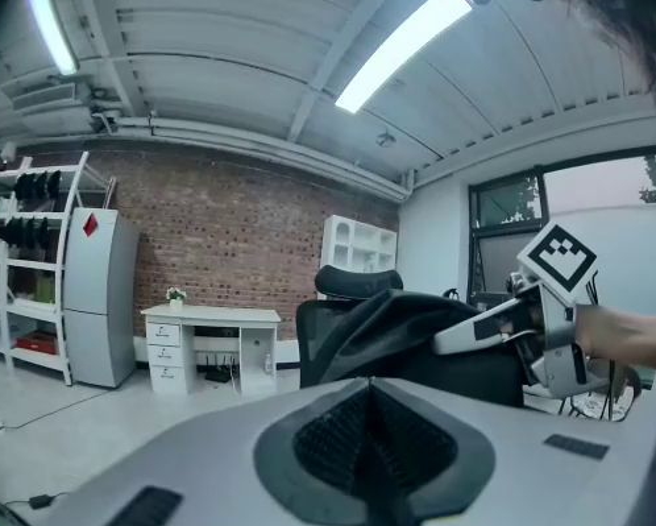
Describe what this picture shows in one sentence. A wide-angle view of a room with a brick wall, a white desk, a fridge, shelves and a black office chair, with a hand holding a gripper device on the right.
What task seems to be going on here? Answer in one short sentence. Someone seems to be using hand-held grippers to handle a dark, cloth-like item by an office chair.
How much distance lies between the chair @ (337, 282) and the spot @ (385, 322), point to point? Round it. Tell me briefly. Estimated: 0.6 meters.
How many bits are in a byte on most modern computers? Eight bits
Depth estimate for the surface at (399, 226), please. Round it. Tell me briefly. That's 2.9 meters.
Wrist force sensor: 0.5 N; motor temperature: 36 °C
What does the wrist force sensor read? 0.5 N
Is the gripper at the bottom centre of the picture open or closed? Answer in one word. Closed
